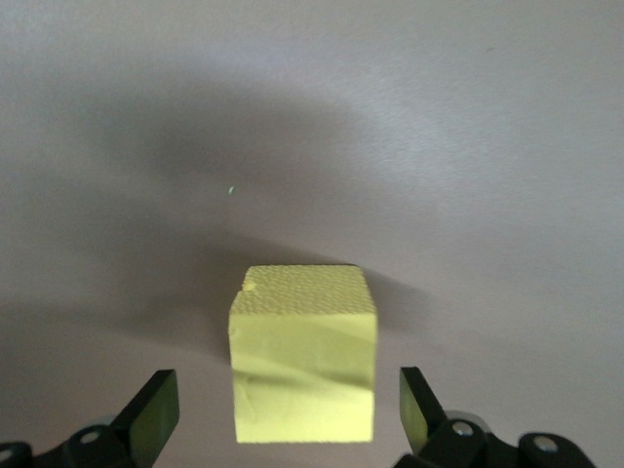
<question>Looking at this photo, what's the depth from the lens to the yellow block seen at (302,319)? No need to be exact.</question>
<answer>0.14 metres, roughly.</answer>
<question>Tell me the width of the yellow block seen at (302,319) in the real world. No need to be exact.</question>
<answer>Looks like 0.06 metres.</answer>
